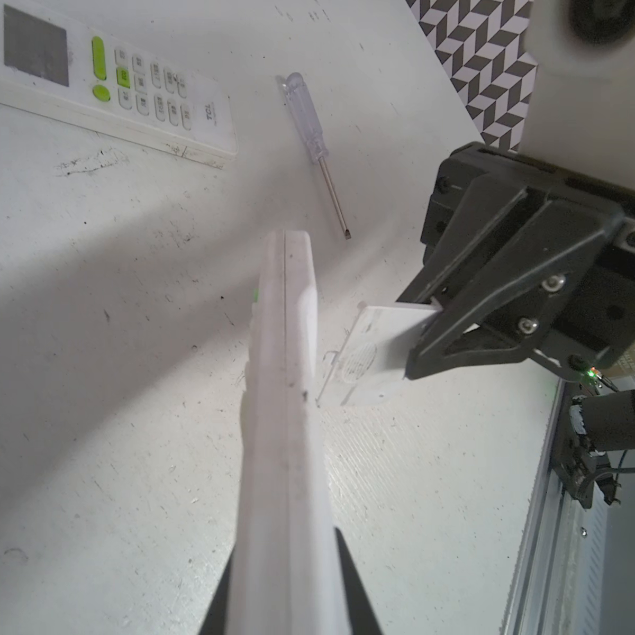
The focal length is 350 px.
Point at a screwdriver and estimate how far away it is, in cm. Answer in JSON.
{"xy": [296, 89], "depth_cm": 32.6}
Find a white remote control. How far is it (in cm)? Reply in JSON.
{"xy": [52, 67], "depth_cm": 19.0}
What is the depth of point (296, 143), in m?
0.310
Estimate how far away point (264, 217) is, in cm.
26.3
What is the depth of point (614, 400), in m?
0.413
